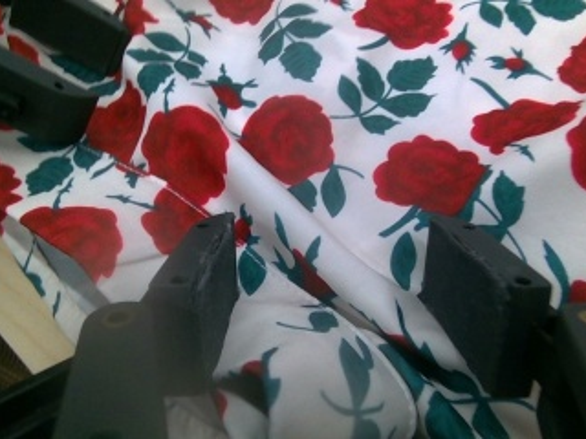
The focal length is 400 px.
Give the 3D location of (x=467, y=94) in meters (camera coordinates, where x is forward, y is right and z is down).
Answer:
(0.139, 0.062, -0.044)

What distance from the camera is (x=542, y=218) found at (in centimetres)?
10.8

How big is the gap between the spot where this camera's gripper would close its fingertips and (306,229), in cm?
0.9

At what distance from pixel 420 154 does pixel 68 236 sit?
104 millimetres

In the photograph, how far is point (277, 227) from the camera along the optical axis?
99mm

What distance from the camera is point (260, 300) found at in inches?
3.62

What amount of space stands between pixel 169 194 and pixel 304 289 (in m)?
0.044

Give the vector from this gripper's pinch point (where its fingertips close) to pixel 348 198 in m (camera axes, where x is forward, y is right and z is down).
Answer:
(0.009, 0.007, -0.013)

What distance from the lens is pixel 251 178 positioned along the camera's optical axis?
11.2 centimetres

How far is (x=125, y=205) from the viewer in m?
0.100

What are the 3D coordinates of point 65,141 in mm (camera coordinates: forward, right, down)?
(129, -74, -25)

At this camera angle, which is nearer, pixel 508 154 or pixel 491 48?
pixel 508 154

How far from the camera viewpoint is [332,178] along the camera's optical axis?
0.406 feet

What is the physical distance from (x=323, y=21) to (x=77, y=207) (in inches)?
4.58

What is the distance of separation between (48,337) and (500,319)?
11.5 centimetres

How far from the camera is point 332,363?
0.255 ft

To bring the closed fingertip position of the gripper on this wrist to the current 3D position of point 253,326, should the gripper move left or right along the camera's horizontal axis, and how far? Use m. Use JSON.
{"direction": "left", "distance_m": 0.018}

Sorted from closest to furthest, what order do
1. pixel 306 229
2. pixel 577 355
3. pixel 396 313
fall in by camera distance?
1. pixel 577 355
2. pixel 396 313
3. pixel 306 229

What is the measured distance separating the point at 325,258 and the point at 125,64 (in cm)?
11.5

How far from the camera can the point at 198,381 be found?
0.067 metres

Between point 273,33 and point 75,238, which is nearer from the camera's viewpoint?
point 75,238

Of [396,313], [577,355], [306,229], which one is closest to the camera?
[577,355]

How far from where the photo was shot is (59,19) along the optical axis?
5.97 inches

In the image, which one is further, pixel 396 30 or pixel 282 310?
pixel 396 30

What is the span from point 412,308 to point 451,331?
1.1 cm

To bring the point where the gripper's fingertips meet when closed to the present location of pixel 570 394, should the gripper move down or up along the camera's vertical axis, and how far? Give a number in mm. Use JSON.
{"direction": "down", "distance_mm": 19}

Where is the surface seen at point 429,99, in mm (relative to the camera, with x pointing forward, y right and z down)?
(139, 48, -42)
